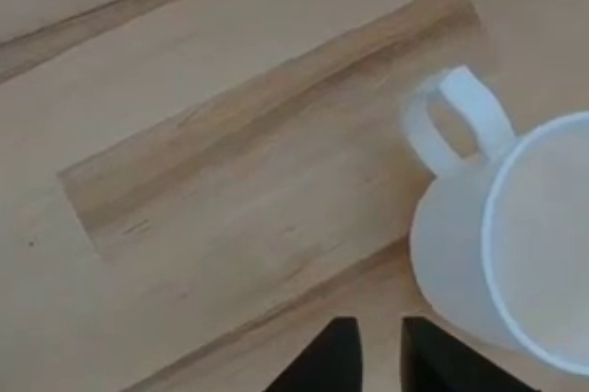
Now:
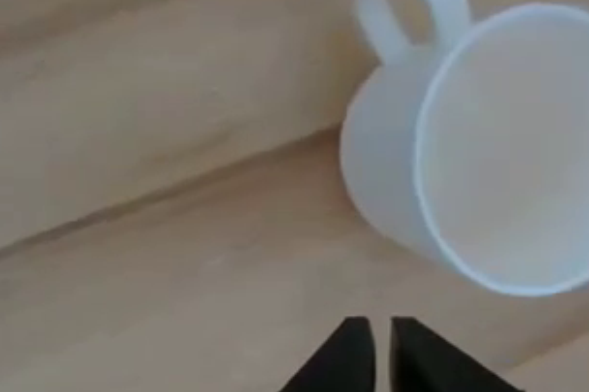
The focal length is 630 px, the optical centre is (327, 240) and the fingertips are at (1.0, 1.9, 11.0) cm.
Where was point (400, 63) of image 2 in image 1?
[453, 174]
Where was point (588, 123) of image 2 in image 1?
out of view
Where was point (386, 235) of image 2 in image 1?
[466, 331]
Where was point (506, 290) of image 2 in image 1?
out of view
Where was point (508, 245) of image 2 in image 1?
[585, 327]
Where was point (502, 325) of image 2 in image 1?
out of view
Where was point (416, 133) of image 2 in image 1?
[483, 241]
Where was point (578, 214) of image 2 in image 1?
out of view
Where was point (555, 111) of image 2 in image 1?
out of view
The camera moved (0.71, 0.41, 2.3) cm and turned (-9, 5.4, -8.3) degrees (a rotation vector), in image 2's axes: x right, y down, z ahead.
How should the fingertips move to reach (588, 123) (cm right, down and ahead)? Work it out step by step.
Match in image 1: out of view, so can't triangulate
Depth by eye: about 21.1 cm
Right of the camera = (x - centre x) * depth / focal length = (588 - 327) * 21.1 / 630 = 8.7 cm
Down from the camera = (y - centre y) * depth / focal length = (123 - 240) * 21.1 / 630 = -3.9 cm
Offset = (right, down, depth) - fingertips = (8.7, -3.9, 21.1) - (1.0, 1.9, 11.0) = (7.7, -5.8, 10.1) cm
If I closed now, would that point be between the fingertips? no
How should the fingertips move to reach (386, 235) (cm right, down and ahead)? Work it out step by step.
Match in image 1: (466, 331)
Lens distortion: small
Without the rotation = (466, 331) rotated by (9, -5.4, 8.3) degrees = (397, 245)
Disparity in x = 397 - 386 = 11 px
Pixels from centre = 397 - 327 = 70 px
Depth = (focal length * move right - pixels from centre * move ahead) / disparity = (630 * 0.71 - 70 * 2.3) / 11 = (447.3 - 161) / 11 = 286.3 / 11 = 26.0 cm
Right of the camera = (x - centre x) * depth / focal length = (386 - 327) * 26.0 / 630 = 2.4 cm
Down from the camera = (y - centre y) * depth / focal length = (235 - 240) * 26.0 / 630 = -0.2 cm
Offset = (right, down, depth) - fingertips = (2.4, -0.2, 26.0) - (1.0, 1.9, 11.0) = (1.4, -2.1, 15.0) cm
If I closed now, would that point be between the fingertips? no
